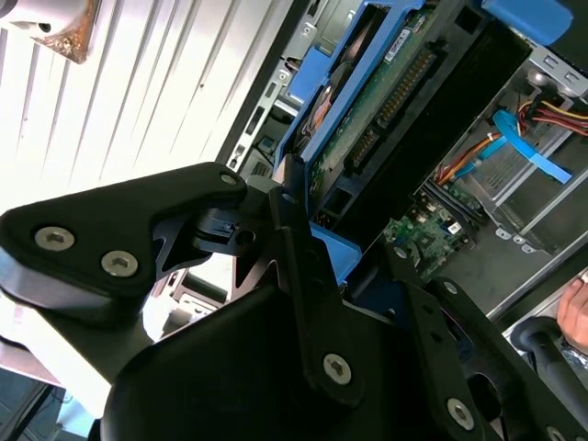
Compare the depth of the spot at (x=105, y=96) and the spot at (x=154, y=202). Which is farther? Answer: spot at (x=105, y=96)
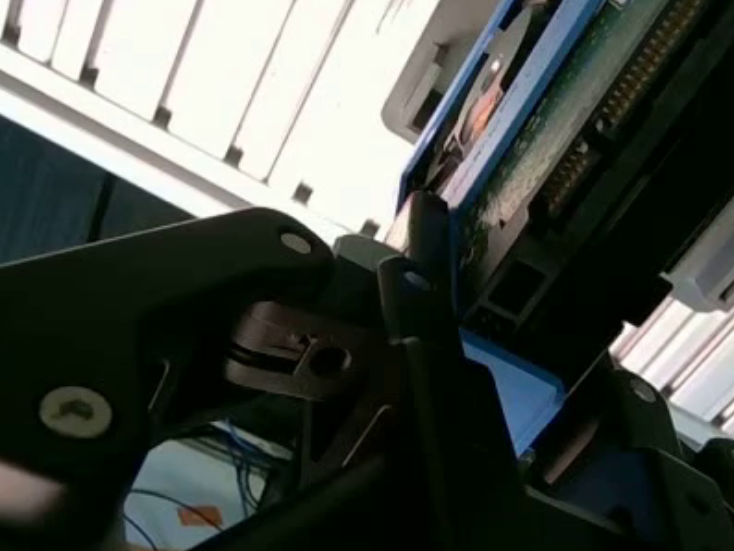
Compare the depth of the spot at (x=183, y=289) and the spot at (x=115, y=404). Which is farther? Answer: spot at (x=183, y=289)
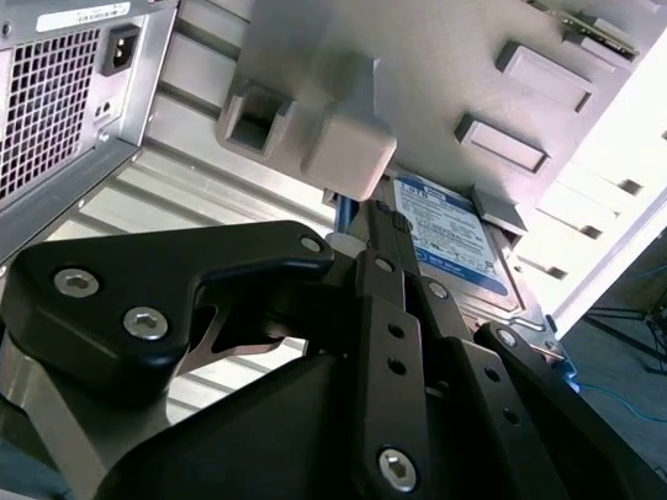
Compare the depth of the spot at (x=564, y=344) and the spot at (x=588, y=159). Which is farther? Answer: spot at (x=564, y=344)
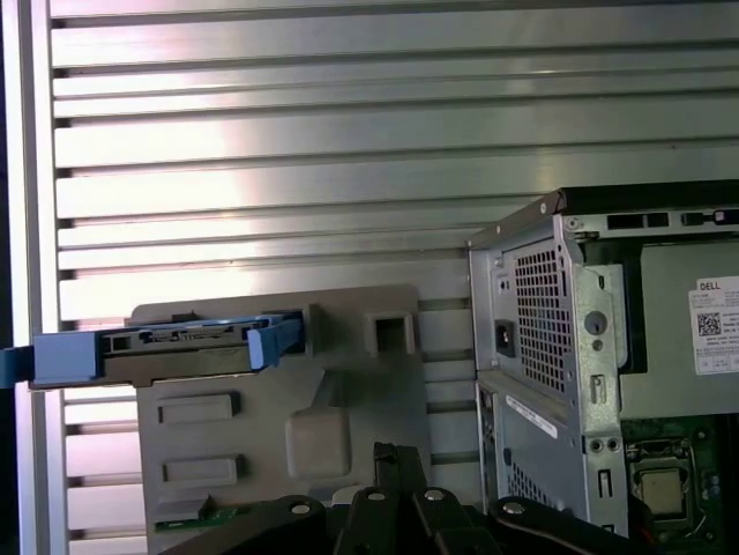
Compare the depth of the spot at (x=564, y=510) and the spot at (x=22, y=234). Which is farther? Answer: spot at (x=22, y=234)
